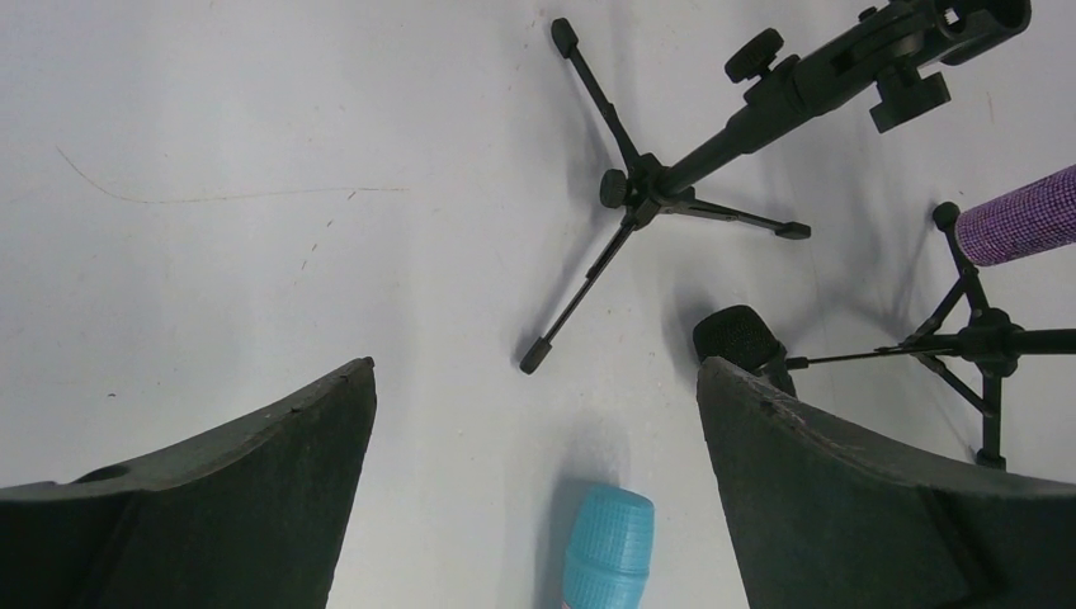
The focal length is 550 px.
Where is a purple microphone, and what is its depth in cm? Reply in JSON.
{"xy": [1022, 225], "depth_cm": 29.4}
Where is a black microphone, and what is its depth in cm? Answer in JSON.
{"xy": [734, 336], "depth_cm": 30.8}
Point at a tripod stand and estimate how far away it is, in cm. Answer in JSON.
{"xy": [991, 343], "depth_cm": 32.3}
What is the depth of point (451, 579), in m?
0.29
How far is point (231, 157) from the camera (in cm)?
28.7
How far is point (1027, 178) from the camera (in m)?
0.44
